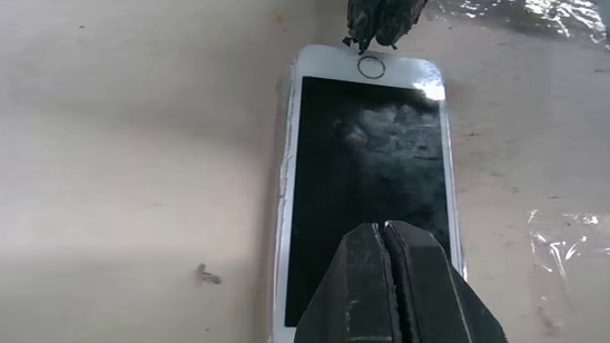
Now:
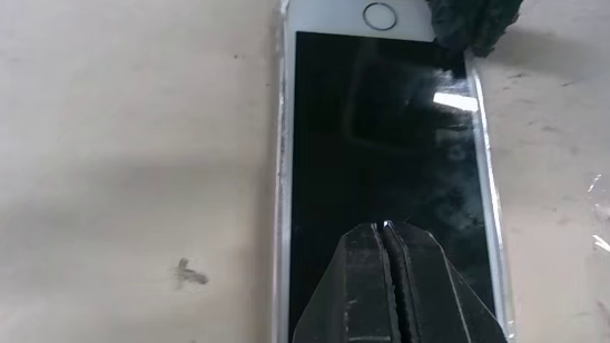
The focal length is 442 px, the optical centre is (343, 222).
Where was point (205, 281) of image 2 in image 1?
[219, 281]
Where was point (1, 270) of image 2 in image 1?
[47, 268]
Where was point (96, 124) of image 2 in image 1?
[132, 156]
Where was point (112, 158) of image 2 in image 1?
[145, 183]
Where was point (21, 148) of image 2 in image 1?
[70, 173]
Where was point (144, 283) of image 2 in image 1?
[167, 282]
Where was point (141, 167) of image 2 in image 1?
[168, 191]
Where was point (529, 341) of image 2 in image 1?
hidden
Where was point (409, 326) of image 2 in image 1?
on the gripper
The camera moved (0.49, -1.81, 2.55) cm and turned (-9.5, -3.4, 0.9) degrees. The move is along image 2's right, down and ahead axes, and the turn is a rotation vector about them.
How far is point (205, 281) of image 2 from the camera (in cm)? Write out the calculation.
Same point in image 1: (219, 281)
Lens distortion: small
With the camera's turn undone = (219, 281) rotated by (9.5, 3.4, -0.9) degrees = (248, 209)
Parallax in y = 209 - 281 = -72 px
Pixels from centre = 209 - 222 = -13 px
Depth = (focal length * move down - pixels from centre * move ahead) / parallax = (442 * (-1.81) - (-13) * 2.55) / (-72) = (-800.02 - (-33.15)) / (-72) = -766.87 / (-72) = 10.7 cm
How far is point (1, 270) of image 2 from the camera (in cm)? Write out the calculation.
Same point in image 1: (47, 268)
Lens distortion: small
With the camera's turn undone = (47, 268) rotated by (9.5, 3.4, -0.9) degrees = (85, 198)
Parallax in x = 85 - 1 = 84 px
Pixels from centre = 85 - 343 = -258 px
Depth = (focal length * move right - pixels from centre * move ahead) / parallax = (442 * 0.49 - (-258) * 2.55) / 84 = (216.58 - (-657.9)) / 84 = 874.48 / 84 = 10.4 cm
